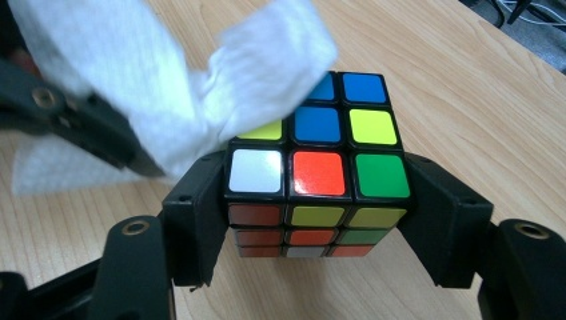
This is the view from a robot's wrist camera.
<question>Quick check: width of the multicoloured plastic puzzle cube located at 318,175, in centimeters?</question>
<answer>Approximately 5.1 cm</answer>
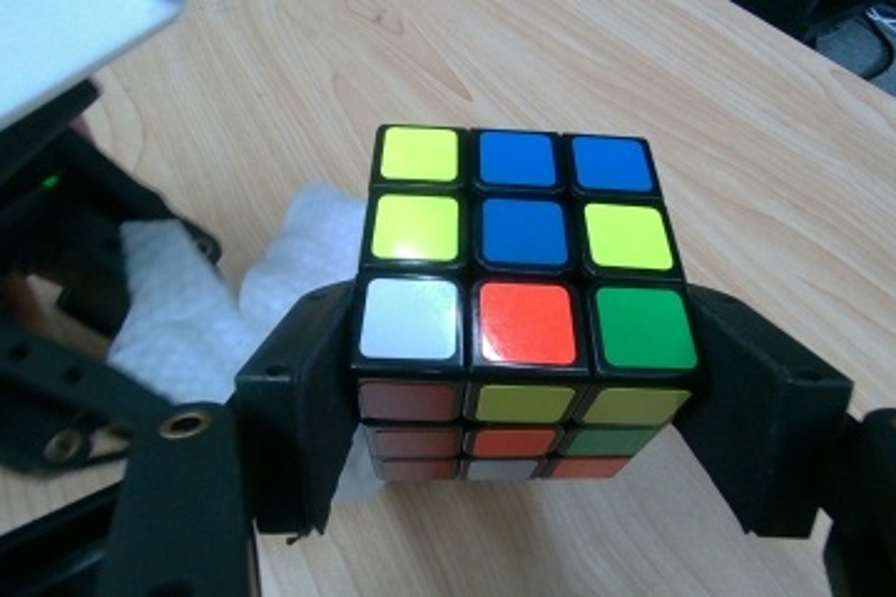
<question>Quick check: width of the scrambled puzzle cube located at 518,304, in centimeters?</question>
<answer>Approximately 4.9 cm</answer>
